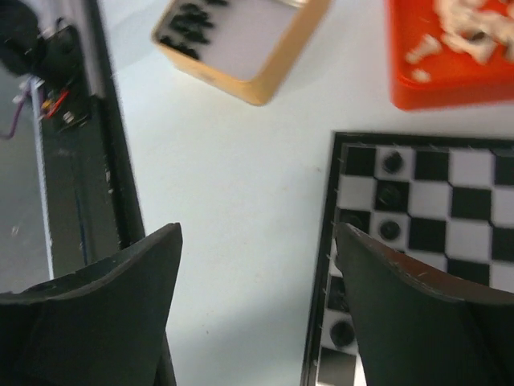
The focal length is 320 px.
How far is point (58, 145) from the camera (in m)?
0.507
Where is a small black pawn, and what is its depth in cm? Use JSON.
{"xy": [389, 229], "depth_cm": 31.3}
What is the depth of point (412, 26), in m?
0.370
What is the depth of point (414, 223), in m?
0.310
